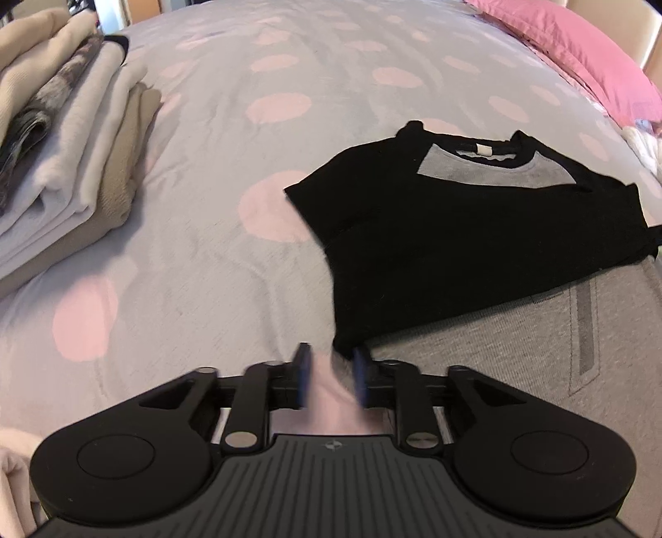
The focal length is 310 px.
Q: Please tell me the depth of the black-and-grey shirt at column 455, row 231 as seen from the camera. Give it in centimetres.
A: roughly 20.5 centimetres
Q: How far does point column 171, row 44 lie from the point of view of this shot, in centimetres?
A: roughly 46.8 centimetres
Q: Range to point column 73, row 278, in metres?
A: roughly 0.186 metres
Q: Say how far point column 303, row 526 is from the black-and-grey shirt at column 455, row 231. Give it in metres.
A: roughly 0.204 metres
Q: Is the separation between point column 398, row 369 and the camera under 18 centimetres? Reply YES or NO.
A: YES
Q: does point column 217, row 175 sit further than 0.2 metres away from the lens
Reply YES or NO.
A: YES
